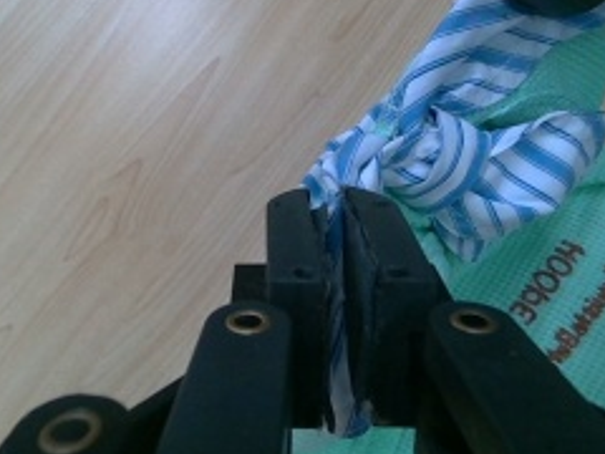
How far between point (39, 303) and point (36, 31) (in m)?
0.180

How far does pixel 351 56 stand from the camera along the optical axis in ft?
0.905

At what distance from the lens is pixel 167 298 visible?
0.775 ft

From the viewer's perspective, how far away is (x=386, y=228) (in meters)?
0.088

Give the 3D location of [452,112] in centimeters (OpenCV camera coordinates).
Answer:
(3.7, -2.9, 13.7)

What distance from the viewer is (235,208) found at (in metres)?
0.250

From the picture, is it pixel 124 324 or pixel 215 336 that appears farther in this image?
pixel 124 324

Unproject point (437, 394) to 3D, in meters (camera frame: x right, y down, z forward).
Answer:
(0.017, 0.022, 0.072)

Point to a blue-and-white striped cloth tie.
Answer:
[439,155]

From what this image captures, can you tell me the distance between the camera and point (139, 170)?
0.267 metres

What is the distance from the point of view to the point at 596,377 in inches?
7.67

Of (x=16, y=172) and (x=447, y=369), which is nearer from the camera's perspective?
(x=447, y=369)

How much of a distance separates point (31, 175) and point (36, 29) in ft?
0.359

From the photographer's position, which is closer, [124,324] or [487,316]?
[487,316]

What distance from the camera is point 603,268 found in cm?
20.7

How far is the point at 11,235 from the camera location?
0.861 ft

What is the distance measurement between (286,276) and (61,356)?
19.0 centimetres

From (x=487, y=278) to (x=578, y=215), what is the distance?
44 mm
